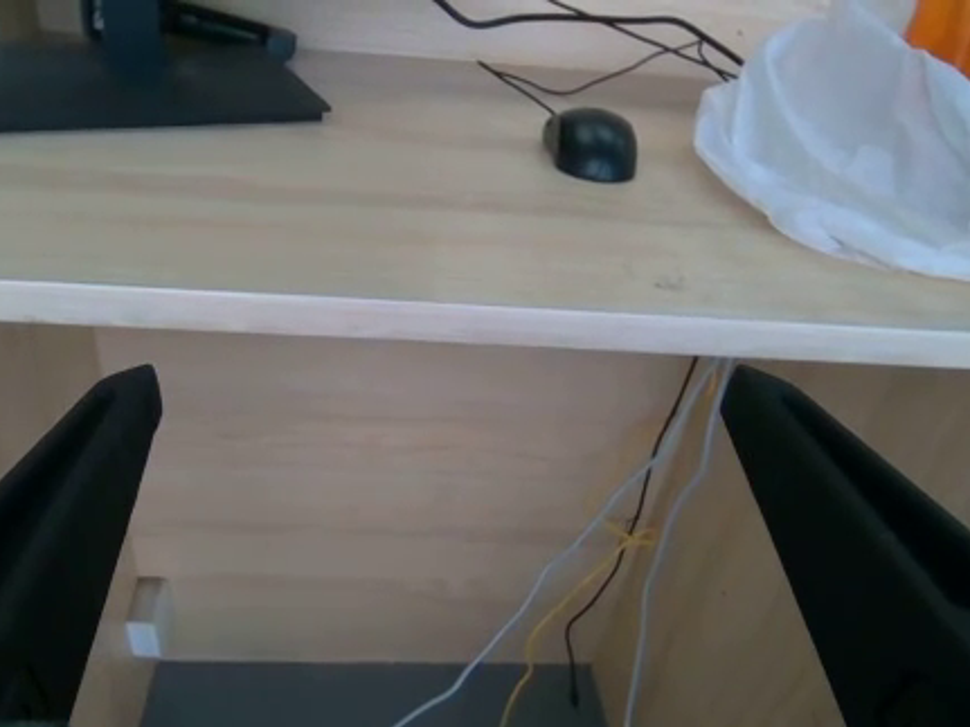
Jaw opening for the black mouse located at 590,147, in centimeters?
5.7 centimeters
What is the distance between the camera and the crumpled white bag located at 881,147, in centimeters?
36.0 centimeters
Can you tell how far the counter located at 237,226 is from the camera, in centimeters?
35.0 centimeters
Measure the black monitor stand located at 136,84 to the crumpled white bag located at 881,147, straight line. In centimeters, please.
44.7 centimeters
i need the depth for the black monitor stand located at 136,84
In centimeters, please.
49.4 centimeters
